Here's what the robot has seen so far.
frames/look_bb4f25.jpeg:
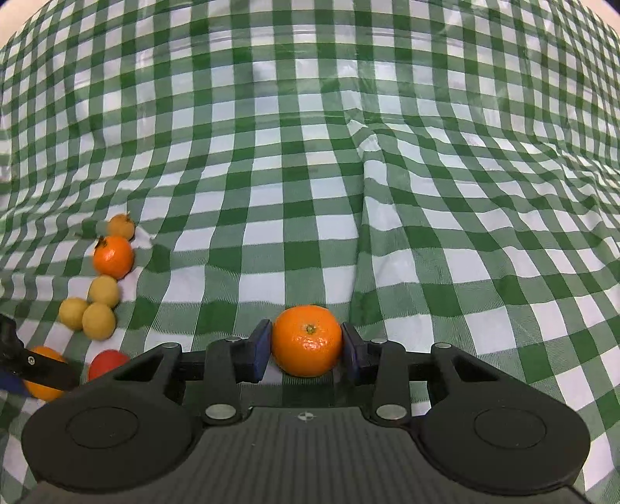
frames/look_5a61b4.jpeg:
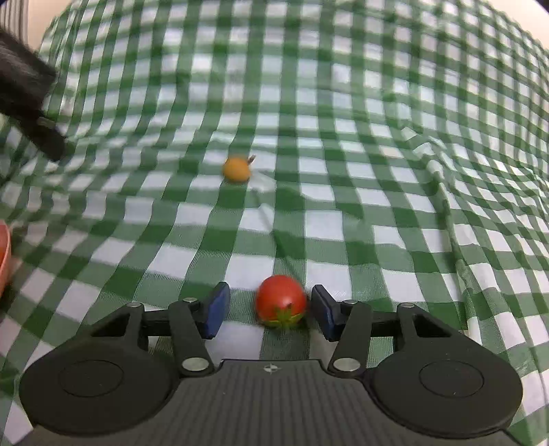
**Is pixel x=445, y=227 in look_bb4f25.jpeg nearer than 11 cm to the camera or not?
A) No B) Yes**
A) No

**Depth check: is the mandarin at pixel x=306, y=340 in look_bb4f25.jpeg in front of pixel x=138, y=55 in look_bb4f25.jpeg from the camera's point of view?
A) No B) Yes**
B) Yes

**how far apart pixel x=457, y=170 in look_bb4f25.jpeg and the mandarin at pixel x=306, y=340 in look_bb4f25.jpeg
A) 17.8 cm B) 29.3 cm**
B) 29.3 cm

